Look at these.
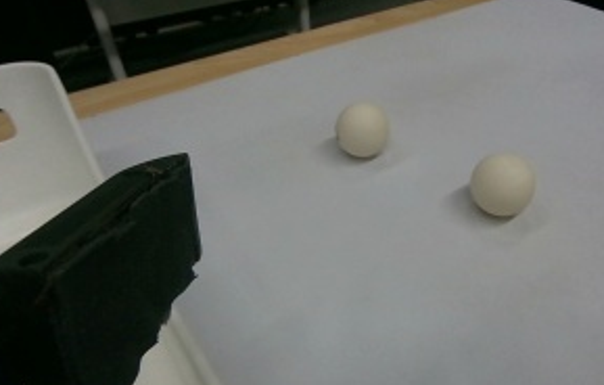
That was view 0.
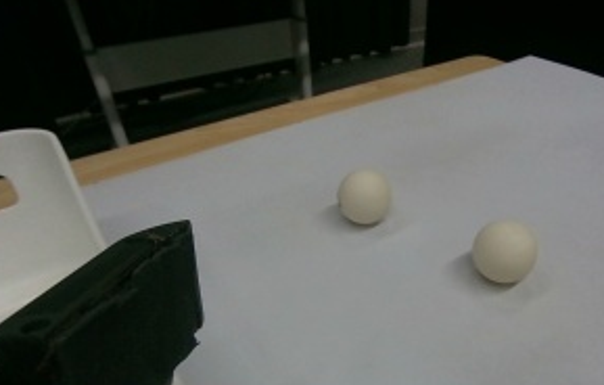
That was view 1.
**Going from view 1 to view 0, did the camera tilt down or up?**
Down.

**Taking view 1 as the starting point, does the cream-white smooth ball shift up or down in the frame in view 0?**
Up.

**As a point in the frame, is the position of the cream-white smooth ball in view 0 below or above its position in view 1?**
Above.

